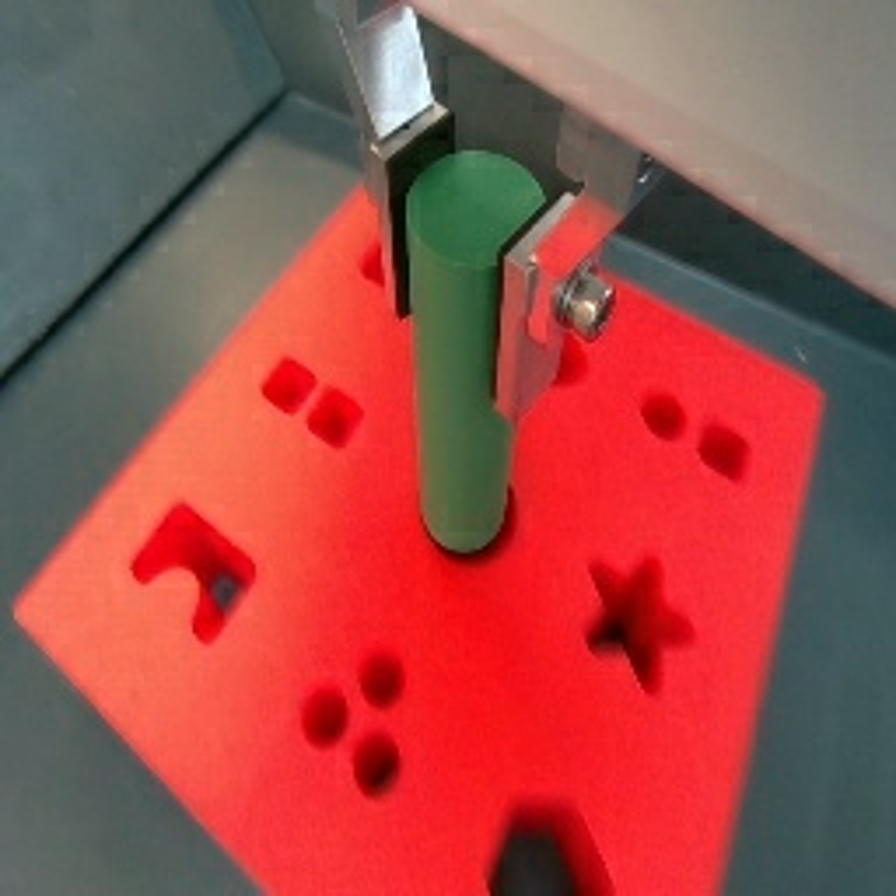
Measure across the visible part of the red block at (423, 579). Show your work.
Physical size ≈ 23.7 cm
Edges: (117, 481), (760, 687)
Apparent size = √((760 − 117)² + (687 − 481)²) = 675 px
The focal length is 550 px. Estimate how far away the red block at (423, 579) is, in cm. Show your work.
Depth = focal length × physical size / apparent size = 550 × 23.7 / 675 = 19.3 cm
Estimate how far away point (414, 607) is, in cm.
18.8
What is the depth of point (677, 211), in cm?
31.6
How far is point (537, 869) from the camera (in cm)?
18.9
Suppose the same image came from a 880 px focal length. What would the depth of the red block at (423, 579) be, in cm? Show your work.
Depth = focal length × physical size / apparent size = 880 × 23.7 / 675 = 30.9 cm
